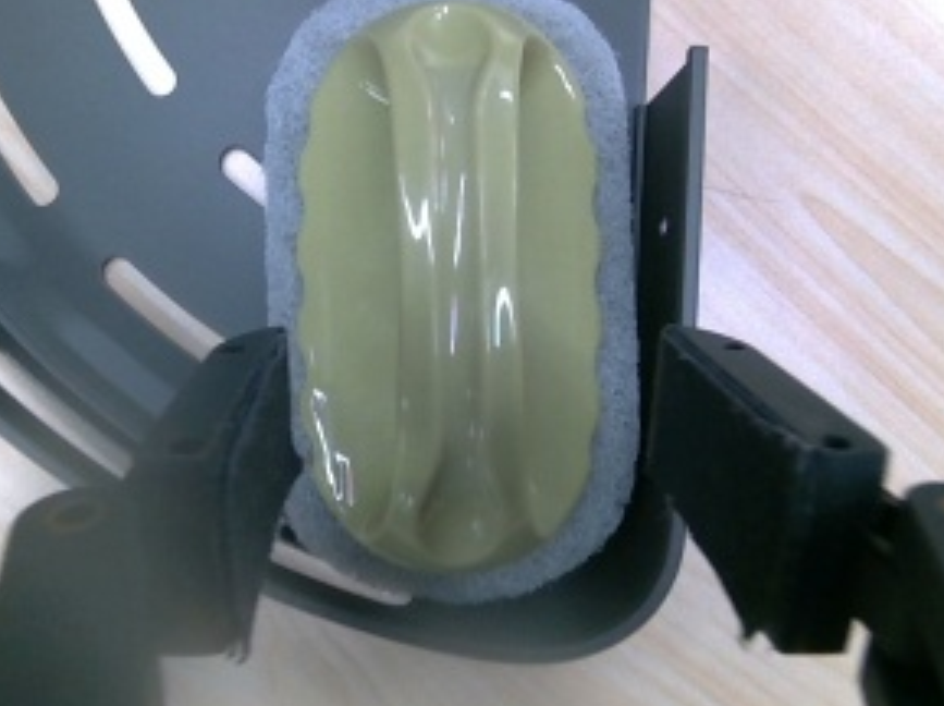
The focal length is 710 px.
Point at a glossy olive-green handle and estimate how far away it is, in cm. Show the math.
Location: (455, 272)
Endpoints: (449, 4), (449, 570)
Size in the image = 570 − 4 = 566 px
Real size ≈ 10.6 cm
Depth = focal length × real size / size in the image = 710 × 10.6 / 566 = 13.3 cm
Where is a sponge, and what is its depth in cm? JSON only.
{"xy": [602, 223], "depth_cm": 14.4}
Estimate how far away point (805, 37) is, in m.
0.173
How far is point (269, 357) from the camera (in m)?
0.096
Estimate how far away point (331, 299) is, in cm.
13.2
